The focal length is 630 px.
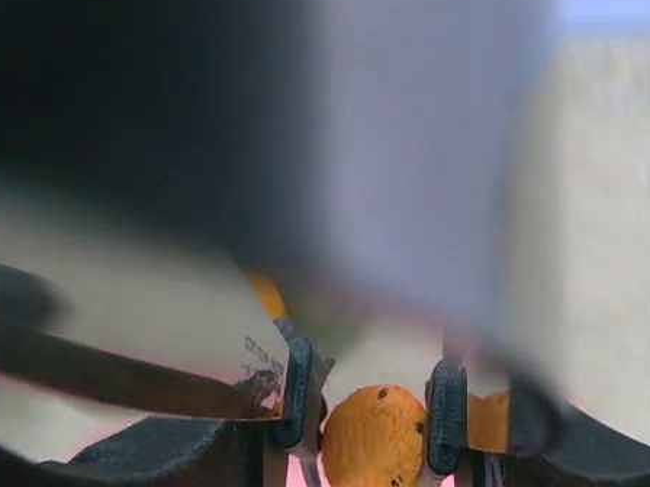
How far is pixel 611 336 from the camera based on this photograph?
360 mm

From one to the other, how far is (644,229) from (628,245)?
0.055 feet

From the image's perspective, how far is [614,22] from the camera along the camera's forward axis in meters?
0.51

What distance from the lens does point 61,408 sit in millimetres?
411

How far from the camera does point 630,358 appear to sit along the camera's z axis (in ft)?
1.15

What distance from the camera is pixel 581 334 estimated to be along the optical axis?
365mm

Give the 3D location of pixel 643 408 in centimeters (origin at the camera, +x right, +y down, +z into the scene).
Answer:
(17.7, 9.2, 33.3)

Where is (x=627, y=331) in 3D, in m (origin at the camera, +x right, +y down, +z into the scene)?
(0.180, 0.052, 0.359)

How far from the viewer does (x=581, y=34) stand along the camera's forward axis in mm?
507

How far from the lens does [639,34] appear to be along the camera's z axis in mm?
493

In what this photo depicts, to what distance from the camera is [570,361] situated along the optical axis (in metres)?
0.36

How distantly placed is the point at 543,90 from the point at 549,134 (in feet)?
0.15

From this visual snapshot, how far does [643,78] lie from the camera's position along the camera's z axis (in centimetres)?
46.5

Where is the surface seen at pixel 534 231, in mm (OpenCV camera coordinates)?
(142, -8, 416)

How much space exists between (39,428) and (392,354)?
22.7 cm
